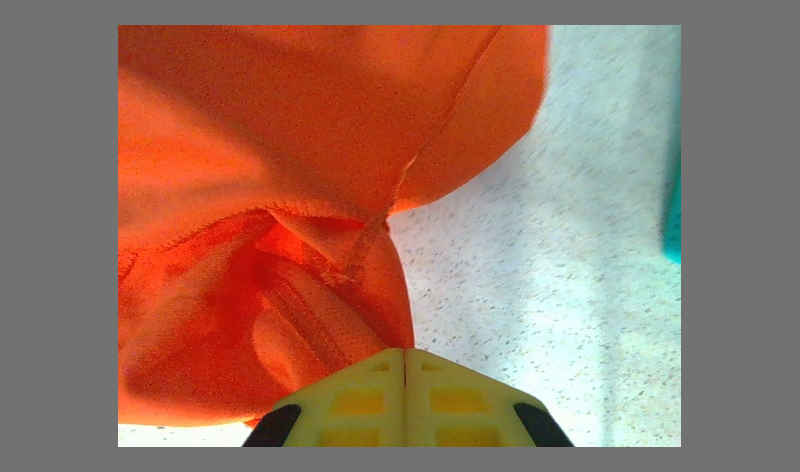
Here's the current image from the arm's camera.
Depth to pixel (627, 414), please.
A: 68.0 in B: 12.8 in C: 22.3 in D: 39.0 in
B
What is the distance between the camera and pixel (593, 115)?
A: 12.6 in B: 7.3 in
A
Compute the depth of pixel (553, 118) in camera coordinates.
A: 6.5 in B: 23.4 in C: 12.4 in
C
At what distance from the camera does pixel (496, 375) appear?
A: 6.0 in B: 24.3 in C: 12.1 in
C
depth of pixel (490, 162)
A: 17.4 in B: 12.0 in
B
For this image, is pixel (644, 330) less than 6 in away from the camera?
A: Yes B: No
B
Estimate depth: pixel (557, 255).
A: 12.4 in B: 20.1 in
A
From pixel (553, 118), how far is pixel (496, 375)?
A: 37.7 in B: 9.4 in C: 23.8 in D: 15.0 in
B
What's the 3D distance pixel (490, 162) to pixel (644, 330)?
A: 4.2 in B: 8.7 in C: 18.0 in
B
